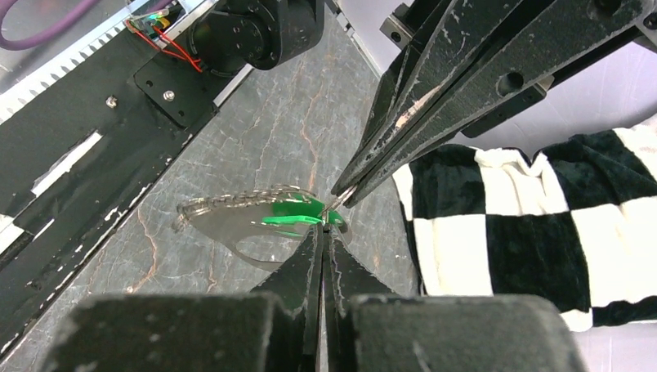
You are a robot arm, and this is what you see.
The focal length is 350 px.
Prompt: Is the camera closer to the spot at x=407, y=166 than to the spot at x=39, y=343?
(A) No
(B) Yes
Response: A

Prompt: Guess how far the spot at x=503, y=177 is from the lens.
(A) 58.5 cm
(B) 123.8 cm
(C) 27.6 cm
(D) 13.1 cm
Response: A

Prompt: From this vantage point, how far off is the spot at x=286, y=129?
(A) 22.3 cm
(B) 99.5 cm
(C) 47.1 cm
(D) 210.0 cm
Response: C

Prompt: What is the distance between the spot at x=39, y=343 and the spot at x=251, y=154, measured point to point?
(A) 48.1 cm
(B) 26.3 cm
Response: B

Prompt: Which is at a greater distance from the camera, the spot at x=251, y=154 or the spot at x=462, y=218?
(A) the spot at x=251, y=154
(B) the spot at x=462, y=218
Response: B

Prompt: For this image, determine the depth of the spot at x=55, y=19.
(A) 19.6 cm
(B) 47.2 cm
(C) 30.4 cm
Response: C

